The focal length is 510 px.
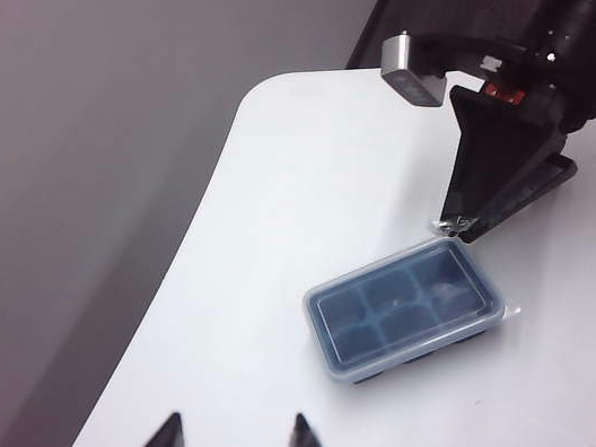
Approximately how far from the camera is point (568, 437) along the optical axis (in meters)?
0.293

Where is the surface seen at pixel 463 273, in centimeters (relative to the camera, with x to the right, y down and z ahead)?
(11.1, 3.4, 34.7)

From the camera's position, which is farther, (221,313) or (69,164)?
(69,164)

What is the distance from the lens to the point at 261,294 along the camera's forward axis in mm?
413

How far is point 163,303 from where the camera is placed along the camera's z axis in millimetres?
435

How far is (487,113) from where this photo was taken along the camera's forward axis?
0.305m

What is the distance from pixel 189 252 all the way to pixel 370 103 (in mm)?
238

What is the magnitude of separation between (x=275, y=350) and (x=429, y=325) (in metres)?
0.113

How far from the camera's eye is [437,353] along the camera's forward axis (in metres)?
0.343

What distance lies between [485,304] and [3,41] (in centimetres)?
60.0

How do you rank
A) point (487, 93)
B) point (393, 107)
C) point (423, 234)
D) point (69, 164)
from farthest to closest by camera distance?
point (69, 164) → point (393, 107) → point (423, 234) → point (487, 93)

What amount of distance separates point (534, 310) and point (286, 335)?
171 millimetres

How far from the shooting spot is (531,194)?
1.126 ft

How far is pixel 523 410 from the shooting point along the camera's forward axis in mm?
307

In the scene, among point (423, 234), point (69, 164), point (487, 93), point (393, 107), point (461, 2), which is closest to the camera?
point (487, 93)

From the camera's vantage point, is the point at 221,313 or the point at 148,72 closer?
the point at 221,313

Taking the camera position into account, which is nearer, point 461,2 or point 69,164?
point 69,164

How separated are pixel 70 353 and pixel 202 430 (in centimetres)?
48.4

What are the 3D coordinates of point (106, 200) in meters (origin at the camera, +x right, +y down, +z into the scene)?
(-0.294, -0.036, 0.781)

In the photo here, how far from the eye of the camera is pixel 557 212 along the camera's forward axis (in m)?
0.386

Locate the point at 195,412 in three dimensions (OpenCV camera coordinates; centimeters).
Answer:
(-7.2, 13.4, 36.3)

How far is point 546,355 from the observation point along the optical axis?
32.4 centimetres

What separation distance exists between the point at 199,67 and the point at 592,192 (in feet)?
2.404
